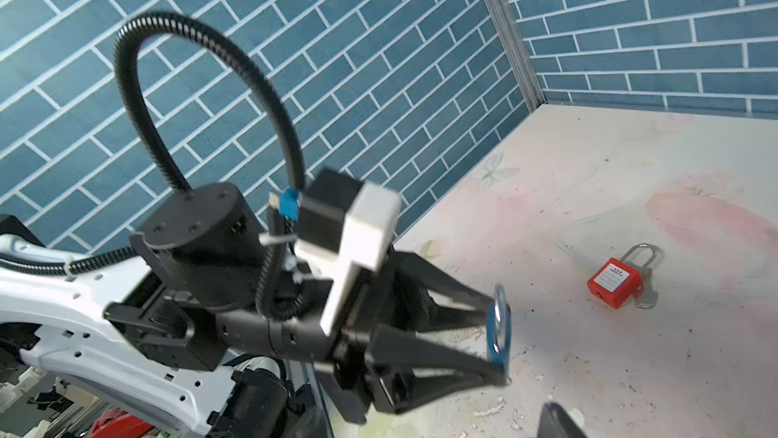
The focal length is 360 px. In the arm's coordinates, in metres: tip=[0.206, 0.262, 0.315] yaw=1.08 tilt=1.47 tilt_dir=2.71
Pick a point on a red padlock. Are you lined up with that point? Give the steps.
Red padlock: at (617, 280)
Going straight down, the gripper lands: below the image
Offset right in the image ≈ 0.101 m
Offset up in the image ≈ 0.263 m
Image right, in the arm's axes = (cos(yaw), sin(yaw)) = (cos(1.08), sin(1.08)) = (0.471, 0.882)
Image up, in the arm's axes = (-sin(yaw), cos(yaw)) = (-0.882, 0.471)
Move = offset right × image right + offset up × image up = 0.101 × (0.471, 0.882) + 0.263 × (-0.882, 0.471) = (-0.184, 0.213) m
Goal = tip + move = (0.206, 0.262) + (-0.184, 0.213) = (0.022, 0.475) m
Distance to move = √((-0.184)² + 0.213²) = 0.281 m
Lined up (within 0.02 m)? 0.281 ≥ 0.02, so no
